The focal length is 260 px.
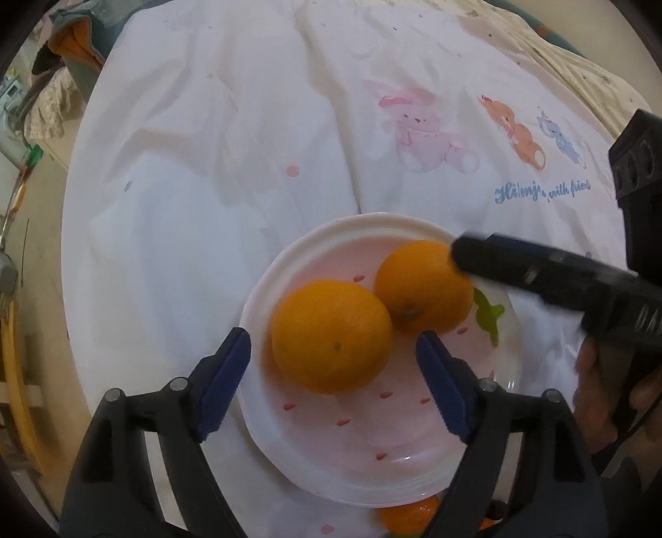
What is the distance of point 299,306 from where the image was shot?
12.6 cm

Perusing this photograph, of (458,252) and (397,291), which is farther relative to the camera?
(397,291)

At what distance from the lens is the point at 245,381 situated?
125mm

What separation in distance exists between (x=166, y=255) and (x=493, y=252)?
0.603 ft

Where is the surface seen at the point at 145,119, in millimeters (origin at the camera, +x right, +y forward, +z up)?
(-174, 160, 136)

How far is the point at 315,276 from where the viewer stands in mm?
161

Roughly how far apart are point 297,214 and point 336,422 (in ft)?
0.474

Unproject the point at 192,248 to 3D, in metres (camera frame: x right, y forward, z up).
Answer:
(-0.095, 0.154, 0.012)

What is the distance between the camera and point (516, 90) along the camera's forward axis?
30.1 cm

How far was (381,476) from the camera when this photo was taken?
0.118 meters

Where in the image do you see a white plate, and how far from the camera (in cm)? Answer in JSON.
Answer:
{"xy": [290, 269], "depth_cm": 15.0}

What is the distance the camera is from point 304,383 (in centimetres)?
12.4

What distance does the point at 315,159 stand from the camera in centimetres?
19.4

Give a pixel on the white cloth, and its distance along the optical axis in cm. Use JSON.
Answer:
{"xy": [248, 145], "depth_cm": 19.1}

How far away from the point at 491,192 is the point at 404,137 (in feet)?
0.337

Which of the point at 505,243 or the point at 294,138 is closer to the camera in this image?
the point at 505,243

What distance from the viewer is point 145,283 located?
0.430ft

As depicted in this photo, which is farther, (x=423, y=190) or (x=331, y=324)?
(x=423, y=190)
